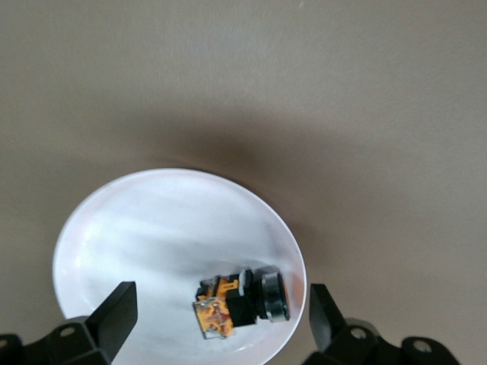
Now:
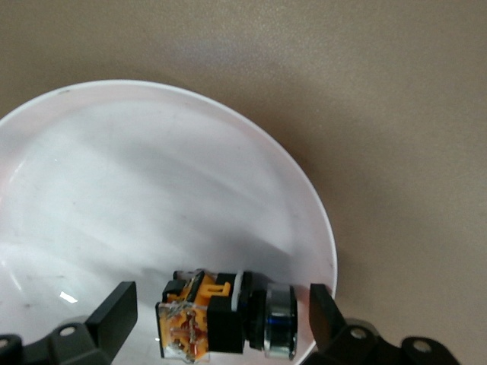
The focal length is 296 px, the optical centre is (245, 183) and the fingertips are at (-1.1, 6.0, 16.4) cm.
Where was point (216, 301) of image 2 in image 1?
[230, 292]
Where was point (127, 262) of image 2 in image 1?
[167, 283]
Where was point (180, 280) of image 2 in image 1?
[205, 285]
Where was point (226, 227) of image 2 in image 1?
[226, 244]
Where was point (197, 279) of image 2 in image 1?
[216, 282]
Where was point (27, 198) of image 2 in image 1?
[92, 255]
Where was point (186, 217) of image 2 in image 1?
[197, 243]
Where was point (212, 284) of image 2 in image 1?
[226, 283]
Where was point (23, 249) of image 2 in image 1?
[97, 289]
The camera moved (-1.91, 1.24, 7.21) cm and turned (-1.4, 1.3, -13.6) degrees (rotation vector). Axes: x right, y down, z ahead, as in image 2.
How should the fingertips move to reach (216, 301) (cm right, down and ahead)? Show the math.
Match in image 1: (230, 292)
Lens distortion: small
With the camera's turn undone = (230, 292) rotated by (1.4, -1.3, 13.6) degrees = (199, 277)
Parallax in y = 277 − 301 = -24 px
Pixels from centre = 277 − 183 = 94 px
Depth = (focal length × move down − pixels from centre × move ahead) ÷ parallax = (296 × 1.24 − 94 × 7.21) ÷ (-24) = (367.04 − 677.74) ÷ (-24) = -310.7 ÷ (-24) = 12.9 cm
Right of the camera = (x − centre x) × depth ÷ focal length = (216 − 245) × 12.9 ÷ 296 = -1.3 cm
Down from the camera = (y − centre y) × depth ÷ focal length = (301 − 183) × 12.9 ÷ 296 = 5.1 cm
From the fingertips = (right, down, depth) − fingertips = (-1.3, 5.1, 12.9) − (-1.1, 6.0, 16.4) = (-0.2, -0.9, -3.5) cm
Between the fingers? maybe
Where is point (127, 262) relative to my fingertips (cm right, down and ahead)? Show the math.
Match in image 1: (167, 283)
Lens distortion: small
With the camera's turn undone = (167, 283) rotated by (1.4, -1.3, 13.6) degrees = (140, 254)
Parallax in x = 140 − 127 = 13 px
Pixels from centre = 140 − 245 = -105 px
Depth = (focal length × move right − pixels from centre × move ahead) ÷ parallax = (296 × (-1.91) − (-105) × 7.21) ÷ 13 = (-565.36 − (-757.05)) ÷ 13 = 191.69 ÷ 13 = 14.7 cm
Right of the camera = (x − centre x) × depth ÷ focal length = (127 − 245) × 14.7 ÷ 296 = -5.9 cm
Down from the camera = (y − centre y) × depth ÷ focal length = (262 − 183) × 14.7 ÷ 296 = 3.9 cm
From the fingertips = (right, down, depth) − fingertips = (-5.9, 3.9, 14.7) − (-1.1, 6.0, 16.4) = (-4.8, -2.1, -1.7) cm
Between the fingers? no
